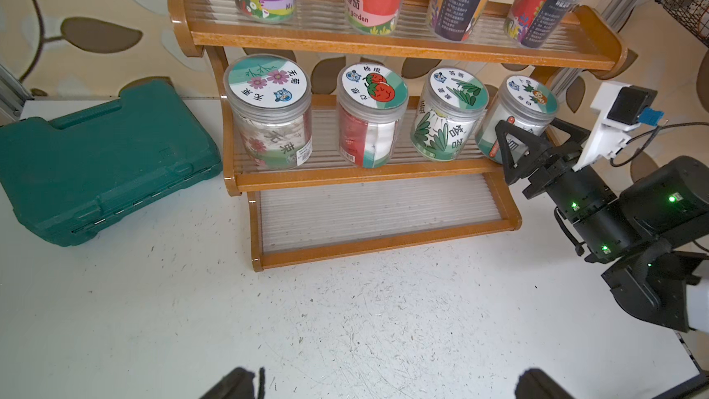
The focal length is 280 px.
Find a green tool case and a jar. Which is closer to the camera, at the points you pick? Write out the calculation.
Green tool case: at (84, 168), depth: about 38.8 cm
Jar: at (267, 85), depth: about 27.9 cm
Compare the depths: 27.9 < 38.8
Closer: jar
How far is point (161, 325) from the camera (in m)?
0.373
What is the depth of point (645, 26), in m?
0.611
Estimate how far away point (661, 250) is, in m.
0.285
